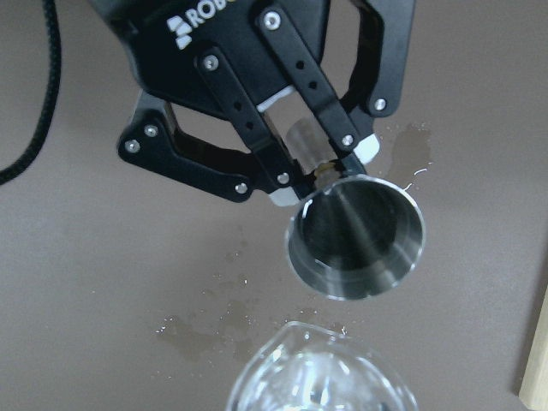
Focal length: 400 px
[INFO] depth reading for the surface at 308,229: 160 millimeters
[INFO] depth reading for the surface at 19,135: 347 millimeters
[INFO] depth reading for the surface at 319,163: 198 millimeters
[INFO] depth reading for the surface at 515,346: 345 millimeters
[INFO] depth reading for the surface at 277,66: 151 millimeters
[INFO] depth reading for the surface at 19,212: 359 millimeters
